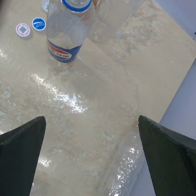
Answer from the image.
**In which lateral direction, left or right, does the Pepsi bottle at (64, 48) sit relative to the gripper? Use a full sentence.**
In the photo, the Pepsi bottle at (64, 48) is found to the left of the gripper.

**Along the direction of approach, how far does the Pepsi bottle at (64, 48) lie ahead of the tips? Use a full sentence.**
Counting only the direction the gripper points, the Pepsi bottle at (64, 48) is ahead of the jaw tips by 4.8 in.

